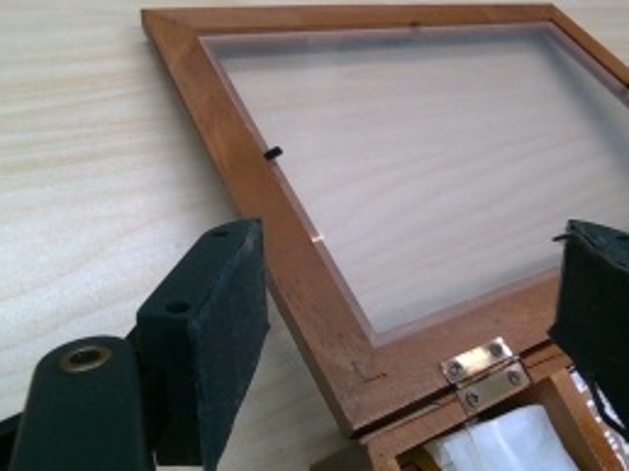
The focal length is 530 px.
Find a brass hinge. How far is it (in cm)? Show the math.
Location: (486, 374)
Opposite edges: (473, 350), (498, 400)
Span in pixels = √((498 - 473)² + (400 - 350)²) = 56 px
True span ≈ 1.5 cm
Depth = focal length × true span / span in pixels = 530 × 1.5 / 56 = 14.2 cm
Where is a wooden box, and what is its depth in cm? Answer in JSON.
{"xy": [418, 130], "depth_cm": 26.4}
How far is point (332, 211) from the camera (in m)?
0.221
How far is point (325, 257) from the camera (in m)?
0.165
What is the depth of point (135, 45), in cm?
22.9
